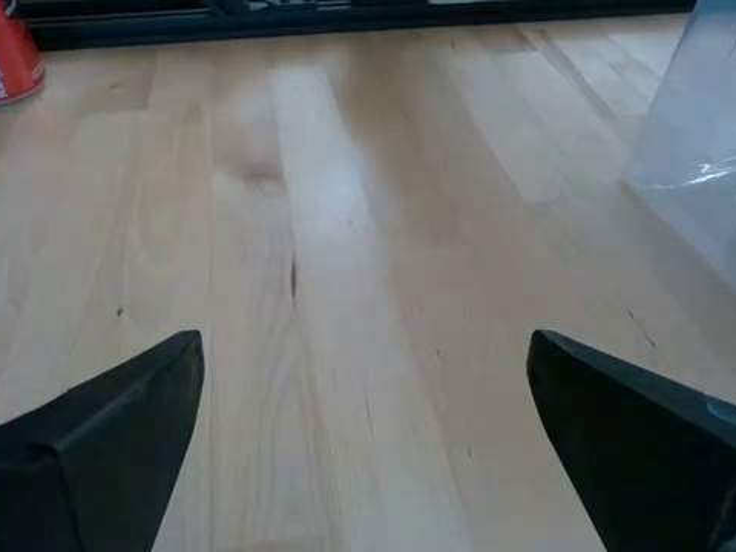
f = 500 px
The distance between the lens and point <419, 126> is 14.2 in.
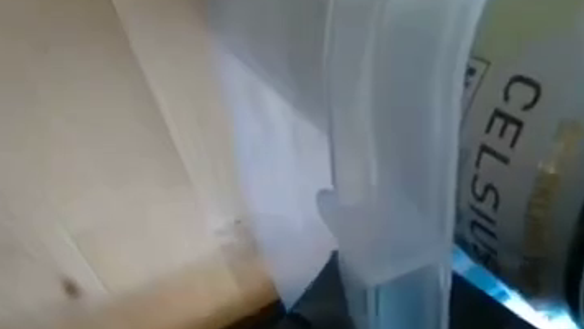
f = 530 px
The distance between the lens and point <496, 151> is 3.1 in.
